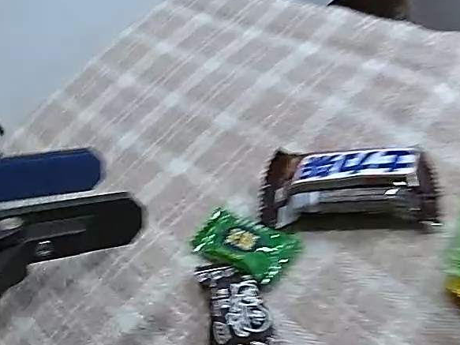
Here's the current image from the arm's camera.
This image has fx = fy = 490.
**In image coordinates where y increases downward, which object has the bigger y value: the green sweet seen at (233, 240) or the black candy packet seen at (243, 333)?**
the black candy packet

**If you cropped rows off the bottom of the photo one at a time, which of the green sweet or the black candy packet seen at (243, 333) would disappear first?**
the black candy packet

